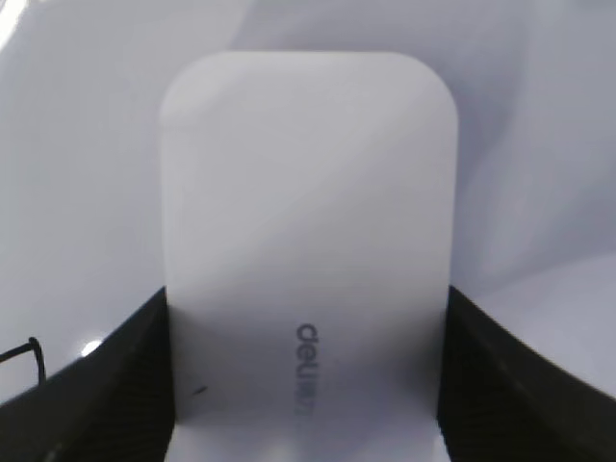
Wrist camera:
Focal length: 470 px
Can you tell me whether the spot at pixel 509,388 or the spot at pixel 175,300 is closer to the camera? Return JSON.
Answer: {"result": "spot at pixel 509,388"}
Which of these two is further from the camera: the spot at pixel 567,107, the spot at pixel 255,153? Return JSON.
Answer: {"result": "spot at pixel 567,107"}
Is the spot at pixel 193,262 at a shallower depth than the spot at pixel 38,367? Return JSON.
Answer: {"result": true}
Using depth, how far is the spot at pixel 509,388 from the spot at pixel 255,153? (in inches) Return JSON.
Answer: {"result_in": 2.4}
What is the distance between the camera and the spot at pixel 304,373? (in inches) Return JSON.
Answer: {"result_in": 4.1}
In the actual world, the spot at pixel 567,107 is how far from the spot at pixel 304,373? (in inches) Return JSON.
Answer: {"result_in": 3.8}
